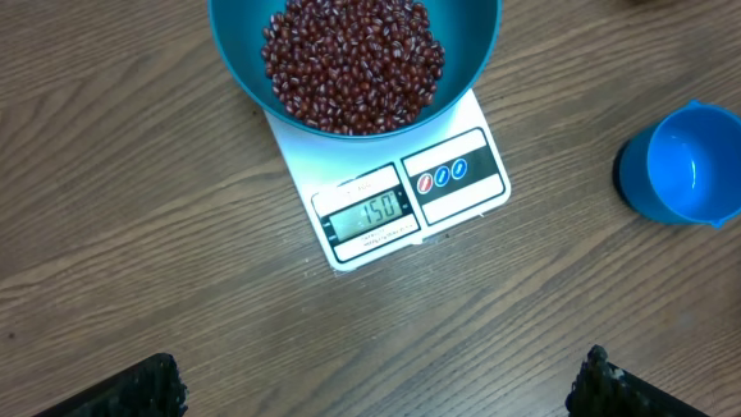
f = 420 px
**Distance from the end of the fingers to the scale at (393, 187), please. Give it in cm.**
23.0 centimeters.

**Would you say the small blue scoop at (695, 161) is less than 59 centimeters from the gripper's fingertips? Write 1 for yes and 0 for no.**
1

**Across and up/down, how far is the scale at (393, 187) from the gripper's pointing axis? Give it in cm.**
0.6 centimeters to the right, then 3.6 centimeters down.

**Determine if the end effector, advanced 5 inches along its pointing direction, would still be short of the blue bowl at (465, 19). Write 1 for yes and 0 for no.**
1

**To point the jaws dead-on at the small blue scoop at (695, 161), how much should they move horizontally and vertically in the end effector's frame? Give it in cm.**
26.2 centimeters to the right, then 2.8 centimeters down.

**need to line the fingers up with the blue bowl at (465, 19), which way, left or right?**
Right!

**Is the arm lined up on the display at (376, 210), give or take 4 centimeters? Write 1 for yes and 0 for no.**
0

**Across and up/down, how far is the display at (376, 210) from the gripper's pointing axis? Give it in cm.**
0.6 centimeters to the left, then 5.2 centimeters down.

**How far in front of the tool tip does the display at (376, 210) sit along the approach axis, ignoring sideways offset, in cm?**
Approximately 22.0 centimeters.

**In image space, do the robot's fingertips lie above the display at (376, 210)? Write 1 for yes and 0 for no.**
0.

